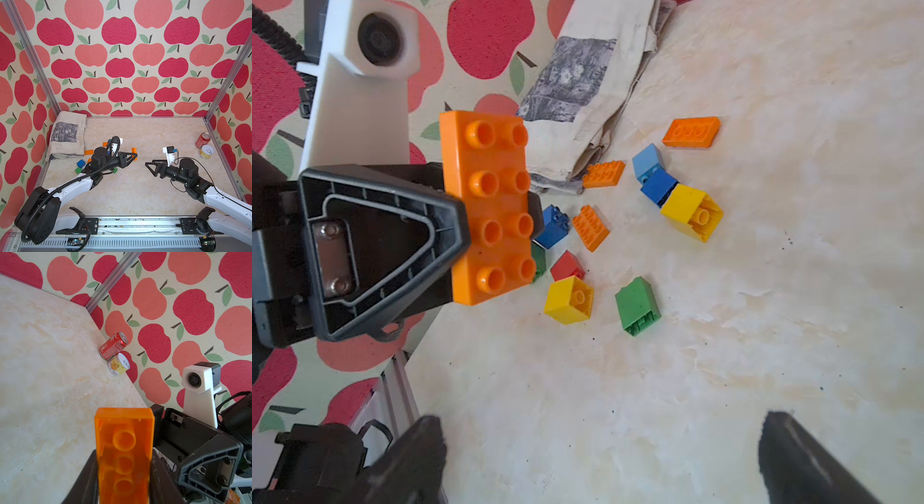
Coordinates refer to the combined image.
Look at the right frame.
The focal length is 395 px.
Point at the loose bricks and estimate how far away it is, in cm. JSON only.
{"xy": [569, 298], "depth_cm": 39.8}
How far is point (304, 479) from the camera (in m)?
0.332
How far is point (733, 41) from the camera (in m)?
0.496
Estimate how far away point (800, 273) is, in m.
0.282
